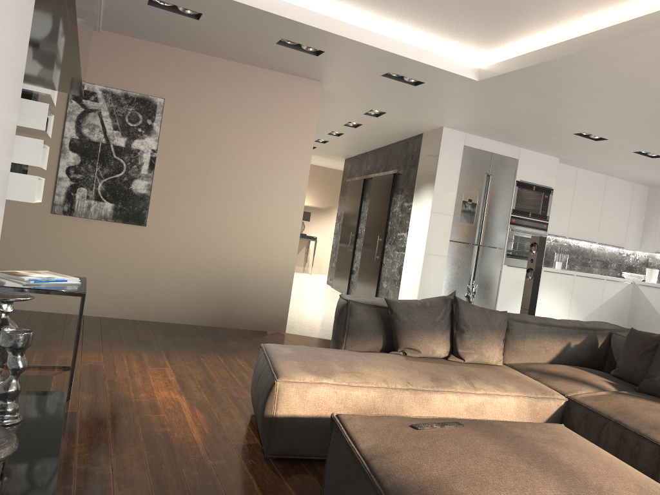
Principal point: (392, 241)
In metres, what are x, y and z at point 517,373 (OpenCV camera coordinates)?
(0.73, 0.77, 3.31)

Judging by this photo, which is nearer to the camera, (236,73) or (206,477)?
(206,477)

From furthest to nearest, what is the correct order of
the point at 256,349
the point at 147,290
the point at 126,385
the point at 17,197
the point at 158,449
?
the point at 147,290
the point at 256,349
the point at 126,385
the point at 17,197
the point at 158,449

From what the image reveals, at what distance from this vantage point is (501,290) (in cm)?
739

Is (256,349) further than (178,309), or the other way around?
(178,309)

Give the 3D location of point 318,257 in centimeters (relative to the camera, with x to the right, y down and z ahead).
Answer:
(-173, 37, 1328)

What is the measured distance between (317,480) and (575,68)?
3.29m

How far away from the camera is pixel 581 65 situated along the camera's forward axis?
4040mm

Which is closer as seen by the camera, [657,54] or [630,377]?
[630,377]

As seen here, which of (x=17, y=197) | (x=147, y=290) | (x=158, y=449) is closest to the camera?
(x=158, y=449)

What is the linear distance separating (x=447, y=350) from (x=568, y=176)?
18.1ft

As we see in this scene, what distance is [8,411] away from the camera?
7.44ft

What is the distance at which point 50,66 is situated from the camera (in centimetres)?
180

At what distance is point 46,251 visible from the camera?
4.90 metres

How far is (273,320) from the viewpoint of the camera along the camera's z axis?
5558 mm

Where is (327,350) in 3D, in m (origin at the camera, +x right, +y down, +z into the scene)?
(-0.36, 0.60, 3.12)

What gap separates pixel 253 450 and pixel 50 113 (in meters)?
2.11

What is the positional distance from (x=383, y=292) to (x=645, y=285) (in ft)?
12.7

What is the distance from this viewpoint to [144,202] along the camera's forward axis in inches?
201

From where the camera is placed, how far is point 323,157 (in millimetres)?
11493

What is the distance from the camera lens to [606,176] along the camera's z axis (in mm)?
8497

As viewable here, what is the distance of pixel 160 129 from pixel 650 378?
14.5 ft

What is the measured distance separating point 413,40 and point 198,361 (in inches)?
117
